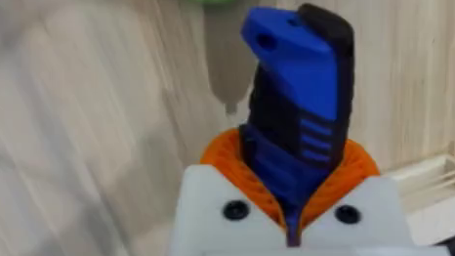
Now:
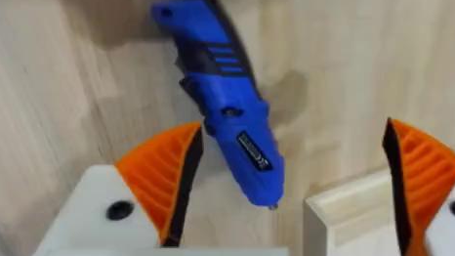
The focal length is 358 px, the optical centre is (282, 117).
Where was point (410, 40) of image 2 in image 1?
[419, 56]
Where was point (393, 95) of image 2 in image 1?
[410, 102]
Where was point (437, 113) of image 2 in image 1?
out of view
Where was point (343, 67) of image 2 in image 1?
[361, 83]
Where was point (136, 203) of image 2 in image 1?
on the gripper
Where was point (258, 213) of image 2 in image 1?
hidden
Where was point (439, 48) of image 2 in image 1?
[449, 60]
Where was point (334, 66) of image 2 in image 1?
hidden
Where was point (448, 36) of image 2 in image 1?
out of view
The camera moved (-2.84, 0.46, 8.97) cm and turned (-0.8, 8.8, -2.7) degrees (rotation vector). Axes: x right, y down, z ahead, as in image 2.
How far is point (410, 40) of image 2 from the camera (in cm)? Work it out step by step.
Match in image 1: (419, 56)
Lens distortion: small
With the camera's turn undone = (419, 56) rotated by (0.8, -8.8, 2.7) degrees = (362, 59)
Disparity in x = 362 - 410 = -48 px
Pixels from centre = 362 - 282 = 80 px
Depth = (focal length * move right - pixels from centre * move ahead) / disparity = (358 * (-2.84) - 80 * 8.97) / (-48) = (-1016.72 - 717.6) / (-48) = -1734.32 / (-48) = 36.1 cm
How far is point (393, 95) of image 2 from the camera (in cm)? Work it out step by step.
Match in image 1: (410, 102)
Lens distortion: small
With the camera's turn undone = (410, 102) rotated by (0.8, -8.8, 2.7) degrees = (351, 102)
Disparity in x = 351 - 393 = -42 px
Pixels from centre = 351 - 282 = 69 px
Depth = (focal length * move right - pixels from centre * move ahead) / disparity = (358 * (-2.84) - 69 * 8.97) / (-42) = (-1016.72 - 618.93) / (-42) = -1635.65 / (-42) = 38.9 cm
